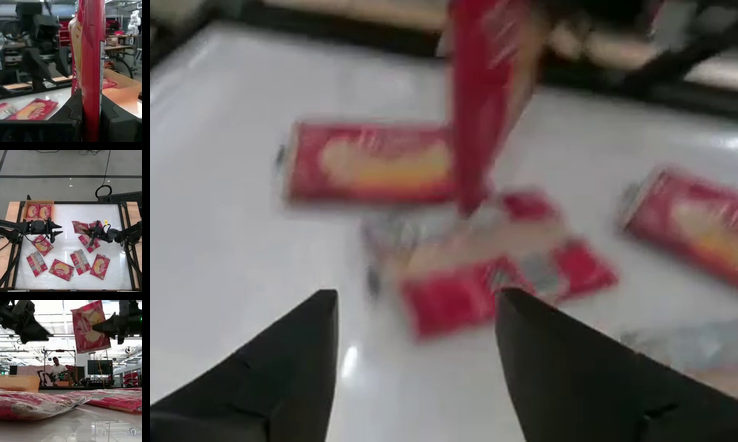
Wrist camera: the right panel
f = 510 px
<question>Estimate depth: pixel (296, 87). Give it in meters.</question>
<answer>0.513 m from the camera.</answer>
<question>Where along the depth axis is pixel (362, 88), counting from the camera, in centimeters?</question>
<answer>It's 53.0 cm away.</answer>
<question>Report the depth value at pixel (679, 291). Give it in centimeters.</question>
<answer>I'd say 38.2 cm.</answer>
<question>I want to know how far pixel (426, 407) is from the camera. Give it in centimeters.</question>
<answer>The depth is 27.9 cm.</answer>
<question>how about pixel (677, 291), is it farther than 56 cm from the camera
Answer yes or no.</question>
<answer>No</answer>
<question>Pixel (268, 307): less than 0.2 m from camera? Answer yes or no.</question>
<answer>No</answer>
